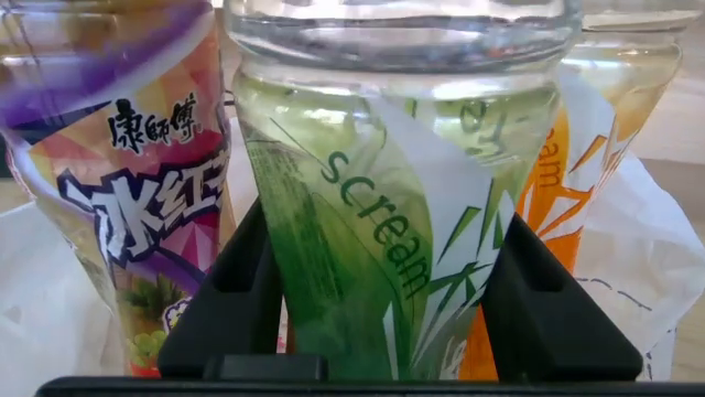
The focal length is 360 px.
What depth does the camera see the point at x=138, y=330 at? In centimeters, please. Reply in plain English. The point at x=138, y=330 has a depth from the camera of 12 cm.
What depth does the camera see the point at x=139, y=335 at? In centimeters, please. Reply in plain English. The point at x=139, y=335 has a depth from the camera of 12 cm.
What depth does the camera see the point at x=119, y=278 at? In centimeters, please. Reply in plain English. The point at x=119, y=278 has a depth from the camera of 11 cm.
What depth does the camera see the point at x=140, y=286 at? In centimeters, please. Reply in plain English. The point at x=140, y=286 has a depth from the camera of 11 cm.
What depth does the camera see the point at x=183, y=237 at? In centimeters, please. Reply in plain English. The point at x=183, y=237 has a depth from the camera of 11 cm.
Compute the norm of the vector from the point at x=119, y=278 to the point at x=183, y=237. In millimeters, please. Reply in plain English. The distance separating the point at x=119, y=278 and the point at x=183, y=237 is roughly 22 mm.
